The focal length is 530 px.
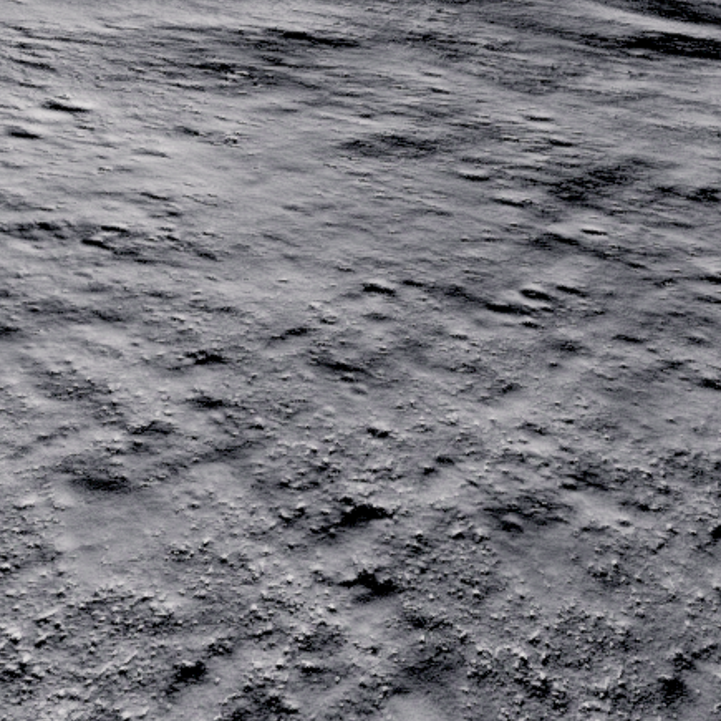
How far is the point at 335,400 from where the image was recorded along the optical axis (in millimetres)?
9819

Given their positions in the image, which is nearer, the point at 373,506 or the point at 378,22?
the point at 373,506

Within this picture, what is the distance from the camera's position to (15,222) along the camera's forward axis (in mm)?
12986

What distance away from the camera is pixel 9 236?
12515 millimetres

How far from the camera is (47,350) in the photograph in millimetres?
9930

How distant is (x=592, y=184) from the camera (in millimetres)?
18314

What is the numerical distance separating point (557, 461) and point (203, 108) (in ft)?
63.9

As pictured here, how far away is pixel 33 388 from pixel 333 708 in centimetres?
664

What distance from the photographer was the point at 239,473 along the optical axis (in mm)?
8547

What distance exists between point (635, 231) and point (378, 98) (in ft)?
47.0

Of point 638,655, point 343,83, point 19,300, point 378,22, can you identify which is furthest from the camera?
point 378,22

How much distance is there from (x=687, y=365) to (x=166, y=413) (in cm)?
1072

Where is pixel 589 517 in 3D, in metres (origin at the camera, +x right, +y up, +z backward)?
(3.65, -2.47, -8.46)

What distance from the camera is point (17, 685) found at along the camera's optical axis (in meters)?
6.34

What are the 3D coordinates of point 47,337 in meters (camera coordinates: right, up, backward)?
(-5.59, 0.49, -10.18)

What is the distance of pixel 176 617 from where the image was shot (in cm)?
698

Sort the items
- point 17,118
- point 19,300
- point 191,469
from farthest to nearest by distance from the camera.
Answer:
point 17,118 > point 19,300 > point 191,469

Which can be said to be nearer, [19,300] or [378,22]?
[19,300]

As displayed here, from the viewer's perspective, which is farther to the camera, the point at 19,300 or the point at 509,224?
the point at 509,224

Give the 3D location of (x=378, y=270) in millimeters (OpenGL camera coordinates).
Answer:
(488, 2294, -13212)

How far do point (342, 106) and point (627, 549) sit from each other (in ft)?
69.3

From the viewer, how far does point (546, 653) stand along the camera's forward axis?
704cm

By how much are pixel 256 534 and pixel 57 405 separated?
3.95 meters
